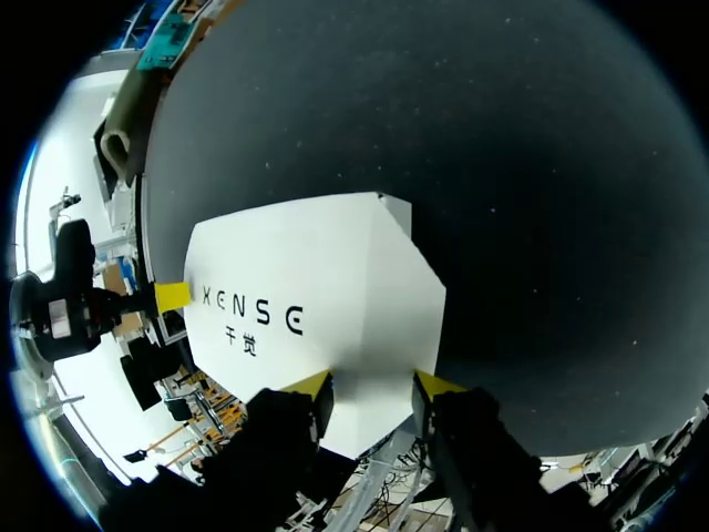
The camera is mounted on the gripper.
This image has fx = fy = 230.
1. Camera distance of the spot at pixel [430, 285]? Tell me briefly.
From the viewpoint of this photo, the spot at pixel [430, 285] is 4.2 in away.
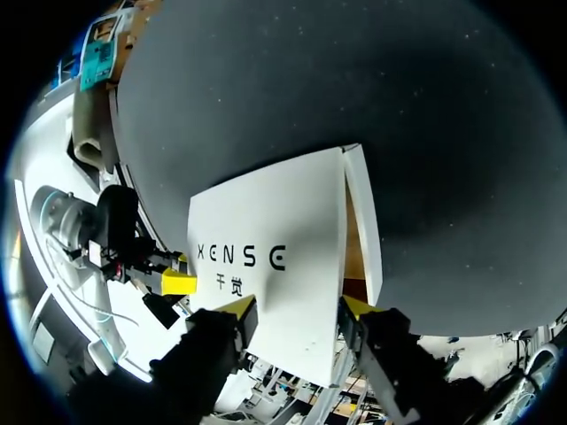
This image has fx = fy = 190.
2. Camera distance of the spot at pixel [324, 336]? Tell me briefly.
From the viewpoint of this photo, the spot at pixel [324, 336] is 4.1 in away.
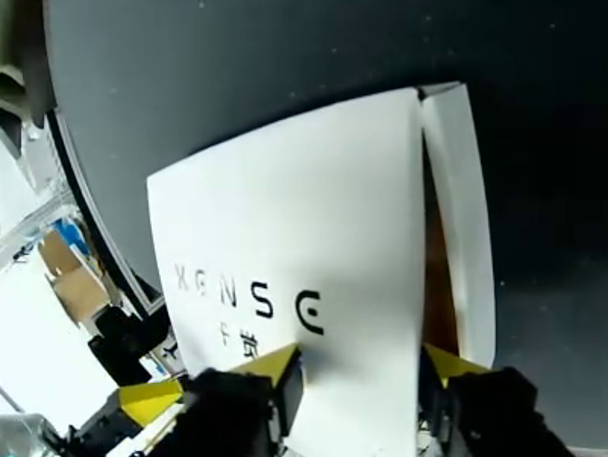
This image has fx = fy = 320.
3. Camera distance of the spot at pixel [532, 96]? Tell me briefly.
From the viewpoint of this photo, the spot at pixel [532, 96] is 3.0 in away.
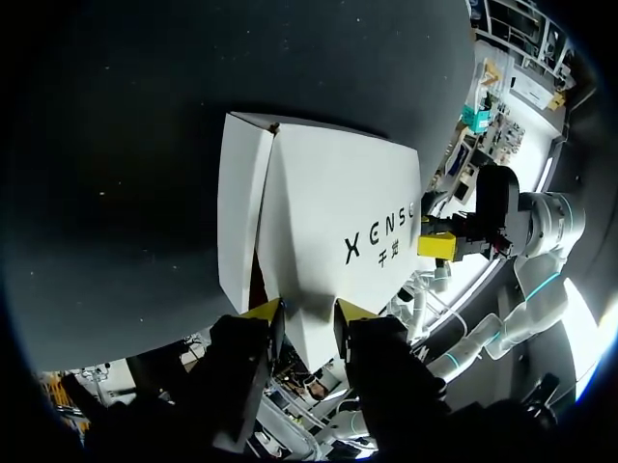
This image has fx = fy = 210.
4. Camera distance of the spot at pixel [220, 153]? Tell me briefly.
From the viewpoint of this photo, the spot at pixel [220, 153] is 4.0 in away.
